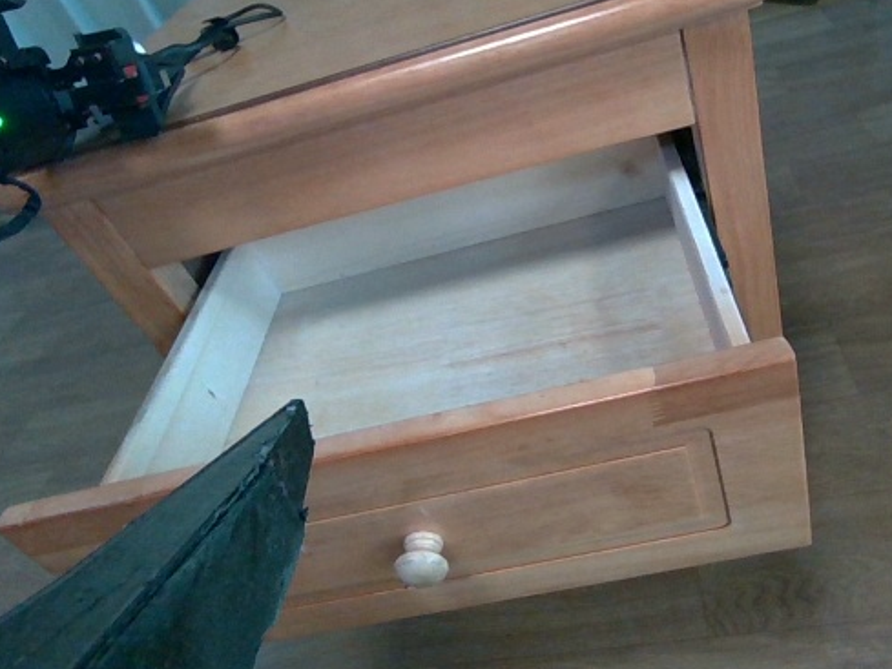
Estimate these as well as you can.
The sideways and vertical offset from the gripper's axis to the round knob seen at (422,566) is 6.1 cm to the left and 22.0 cm down.
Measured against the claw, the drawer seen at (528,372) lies left.
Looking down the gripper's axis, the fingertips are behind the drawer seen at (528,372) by 28.9 cm.
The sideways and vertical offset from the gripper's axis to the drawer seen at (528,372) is 1.4 cm to the left and 22.8 cm down.
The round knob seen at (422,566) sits 33.1 cm from the camera.
